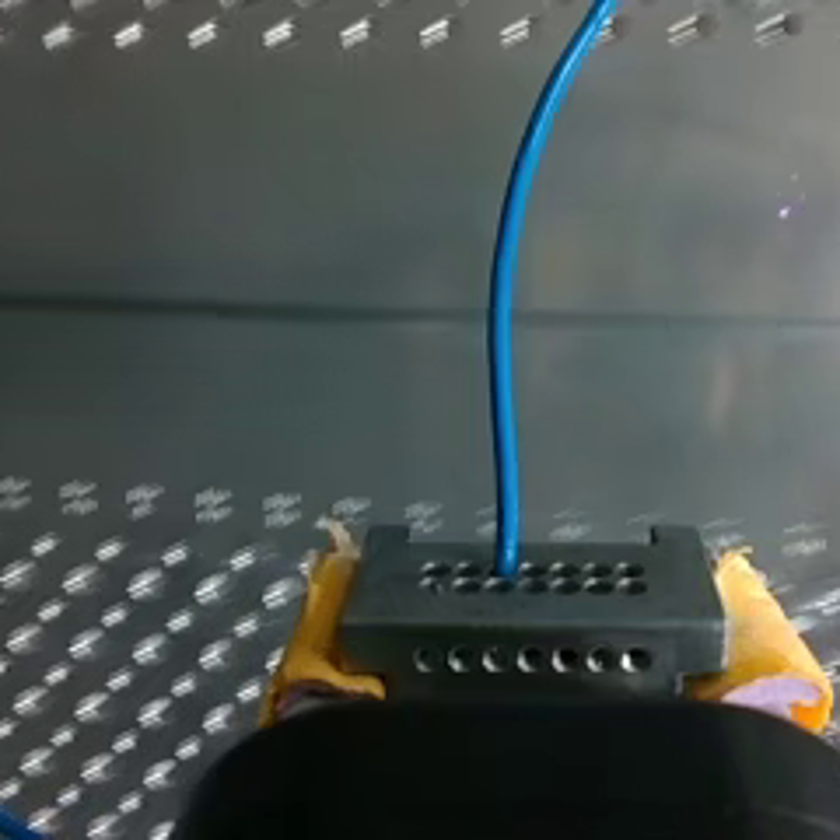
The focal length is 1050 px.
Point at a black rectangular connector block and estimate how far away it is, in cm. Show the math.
Pixel: (600, 624)
Edges: (344, 610), (722, 610)
Size in pixels = 722 - 344 = 378 px
Actual size: about 4.0 cm
Distance = focal length * actual size / size in pixels = 1050 * 4.0 / 378 = 11.1 cm
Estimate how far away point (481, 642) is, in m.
0.11
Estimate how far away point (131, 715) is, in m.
0.31
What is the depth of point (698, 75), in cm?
24.9
